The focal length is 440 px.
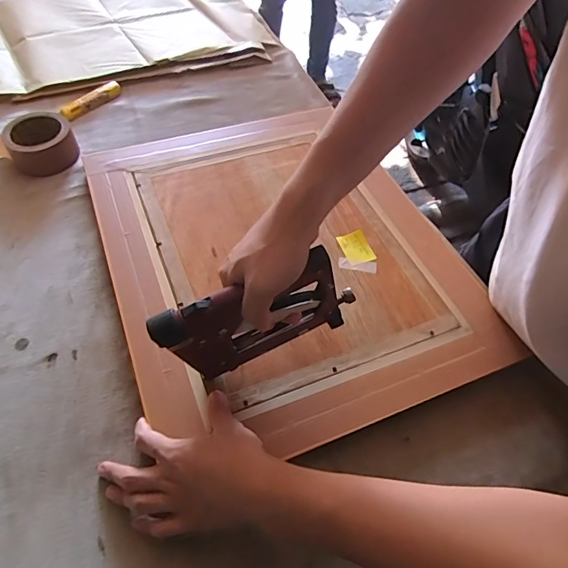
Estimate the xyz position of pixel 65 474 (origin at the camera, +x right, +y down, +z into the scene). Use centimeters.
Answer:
(-21.1, 18.4, 42.7)

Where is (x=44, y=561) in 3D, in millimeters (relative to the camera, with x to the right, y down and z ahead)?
(-208, 241, 385)

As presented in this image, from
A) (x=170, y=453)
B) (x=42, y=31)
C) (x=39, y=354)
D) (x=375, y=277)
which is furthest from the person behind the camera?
(x=42, y=31)

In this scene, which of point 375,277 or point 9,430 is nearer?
point 9,430

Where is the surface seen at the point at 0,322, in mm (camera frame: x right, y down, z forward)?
(-333, 46, 519)

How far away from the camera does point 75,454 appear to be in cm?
43.8

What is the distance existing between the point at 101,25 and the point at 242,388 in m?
0.88

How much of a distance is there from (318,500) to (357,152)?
0.26m

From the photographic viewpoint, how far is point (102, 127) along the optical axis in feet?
2.45

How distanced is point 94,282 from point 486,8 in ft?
1.62

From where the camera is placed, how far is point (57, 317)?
0.53m

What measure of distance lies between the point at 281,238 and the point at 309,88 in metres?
0.63

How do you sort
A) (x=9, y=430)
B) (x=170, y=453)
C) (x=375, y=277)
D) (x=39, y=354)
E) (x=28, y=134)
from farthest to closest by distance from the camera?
(x=28, y=134) → (x=375, y=277) → (x=39, y=354) → (x=9, y=430) → (x=170, y=453)

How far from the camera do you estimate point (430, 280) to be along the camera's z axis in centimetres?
57.2

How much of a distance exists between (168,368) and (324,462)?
19.0 cm

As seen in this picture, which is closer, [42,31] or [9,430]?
[9,430]

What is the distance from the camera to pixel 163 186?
0.65 meters

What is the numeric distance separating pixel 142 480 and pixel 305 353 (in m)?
0.21

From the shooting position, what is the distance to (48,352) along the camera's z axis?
50.0 centimetres

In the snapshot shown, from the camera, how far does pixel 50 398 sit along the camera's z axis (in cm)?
47.0

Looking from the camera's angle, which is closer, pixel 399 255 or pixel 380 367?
pixel 380 367

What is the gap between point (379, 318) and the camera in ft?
1.74

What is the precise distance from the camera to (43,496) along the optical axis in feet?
1.36
